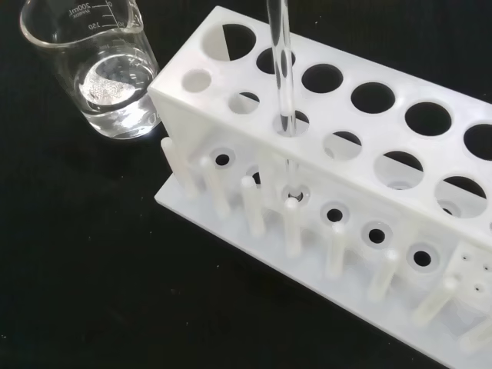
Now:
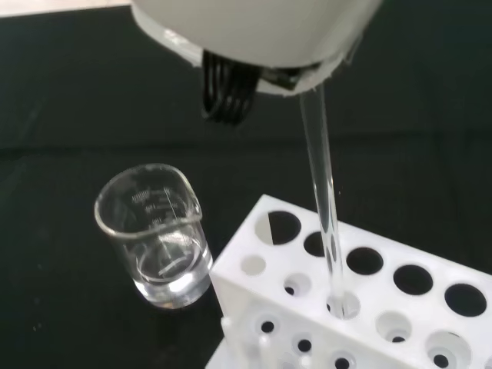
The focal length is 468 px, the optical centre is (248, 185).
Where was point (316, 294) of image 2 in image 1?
[262, 112]
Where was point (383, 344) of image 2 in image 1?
[329, 162]
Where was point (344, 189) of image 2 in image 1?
[322, 18]
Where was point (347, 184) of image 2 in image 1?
[327, 12]
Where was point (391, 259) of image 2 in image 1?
[352, 76]
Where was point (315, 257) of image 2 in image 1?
[267, 74]
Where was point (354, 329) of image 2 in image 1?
[299, 147]
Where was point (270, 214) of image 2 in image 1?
[224, 27]
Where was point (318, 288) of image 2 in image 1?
[266, 106]
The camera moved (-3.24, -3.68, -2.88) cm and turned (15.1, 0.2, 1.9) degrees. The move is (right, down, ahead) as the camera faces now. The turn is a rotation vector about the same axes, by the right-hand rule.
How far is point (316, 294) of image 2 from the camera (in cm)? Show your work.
Same point in image 1: (262, 112)
Lens distortion: small
With the camera's turn undone = (262, 112) rotated by (-15.1, -0.2, -1.9) degrees = (260, 236)
Disparity in y = 236 - 294 = -58 px
Pixels from centre = 236 - 185 = 51 px
Depth = (focal length * move down - pixels from centre * move ahead) / disparity = (468 * (-3.68) - 51 * (-2.88)) / (-58) = (-1722.24 - (-146.88)) / (-58) = -1575.36 / (-58) = 27.2 cm
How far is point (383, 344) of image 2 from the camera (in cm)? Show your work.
Same point in image 1: (329, 162)
Lens distortion: small
With the camera's turn undone = (329, 162) rotated by (-15.1, -0.2, -1.9) degrees = (330, 284)
Disparity in y = 284 - 344 = -60 px
Pixels from centre = 284 - 185 = 99 px
Depth = (focal length * move down - pixels from centre * move ahead) / disparity = (468 * (-3.68) - 99 * (-2.88)) / (-60) = (-1722.24 - (-285.12)) / (-60) = -1437.12 / (-60) = 24.0 cm
